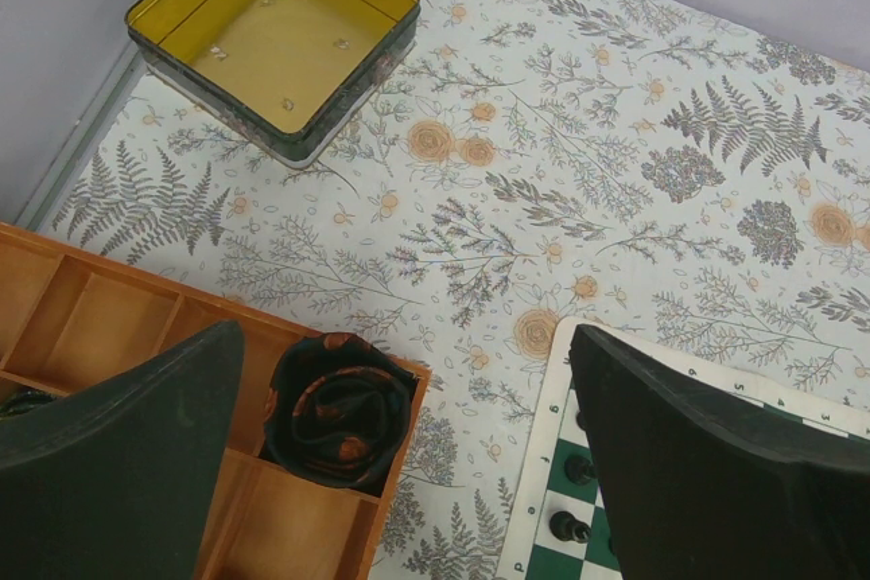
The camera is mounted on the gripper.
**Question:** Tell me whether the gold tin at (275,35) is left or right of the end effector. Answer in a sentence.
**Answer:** With the gripper as reference, the gold tin at (275,35) sits to the left.

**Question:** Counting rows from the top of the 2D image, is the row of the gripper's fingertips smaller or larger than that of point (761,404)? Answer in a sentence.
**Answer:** The row number is smaller for the gripper's fingertips.

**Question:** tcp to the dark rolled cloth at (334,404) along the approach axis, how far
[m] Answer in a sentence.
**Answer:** Projected onto the approach axis, the distance from the fingertips to the dark rolled cloth at (334,404) comes to 0.084 meters.

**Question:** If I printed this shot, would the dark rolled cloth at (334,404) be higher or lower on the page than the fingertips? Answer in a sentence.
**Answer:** The dark rolled cloth at (334,404) is lower in the shot.

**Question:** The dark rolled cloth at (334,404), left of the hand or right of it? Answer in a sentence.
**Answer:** Relative to the gripper, the dark rolled cloth at (334,404) is on the left.

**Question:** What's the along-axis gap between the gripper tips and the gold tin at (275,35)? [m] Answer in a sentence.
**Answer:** The forward offset of the gold tin at (275,35) from the gripper's fingertips along the tool axis is 0.393 meters.

